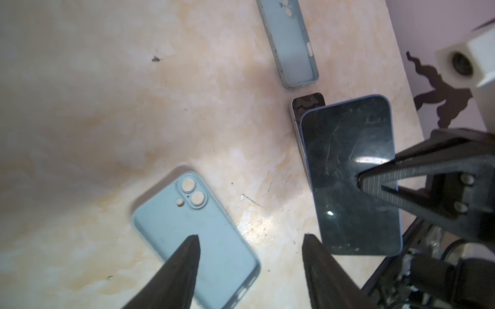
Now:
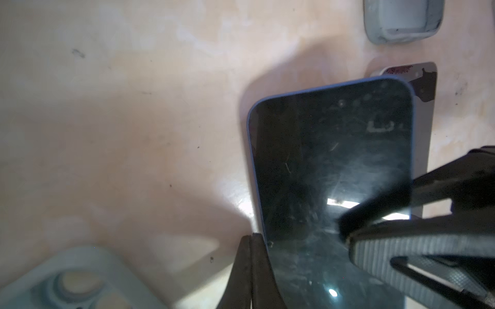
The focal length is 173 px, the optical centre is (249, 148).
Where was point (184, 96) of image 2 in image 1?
[216, 118]
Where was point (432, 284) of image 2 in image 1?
moved
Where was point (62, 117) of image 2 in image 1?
[182, 128]
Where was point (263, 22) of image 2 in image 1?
[239, 90]
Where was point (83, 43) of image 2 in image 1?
[187, 106]
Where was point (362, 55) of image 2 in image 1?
[284, 94]
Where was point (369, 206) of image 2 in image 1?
moved
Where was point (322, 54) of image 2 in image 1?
[265, 97]
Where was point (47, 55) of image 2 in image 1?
[179, 111]
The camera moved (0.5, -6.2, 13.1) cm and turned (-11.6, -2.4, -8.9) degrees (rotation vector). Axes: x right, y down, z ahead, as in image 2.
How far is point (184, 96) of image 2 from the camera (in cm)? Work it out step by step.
Match in image 1: (216, 118)
Lens distortion: small
Without the rotation = (216, 118) rotated by (11.6, 2.4, 8.9) degrees = (230, 76)
Shift in x = 230 - 184 = 46 px
Pixels from centre = 230 - 249 = -19 px
Depth = (focal length × move right - pixels from centre × move ahead) / shift = (173 × 0.5 - (-19) × 13.1) / 46 = (86.5 - (-248.9)) / 46 = 335.4 / 46 = 7.3 cm
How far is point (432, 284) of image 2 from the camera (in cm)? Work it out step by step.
Match in image 1: it moved, so can't triangulate
Depth by eye ≈ 7.6 cm
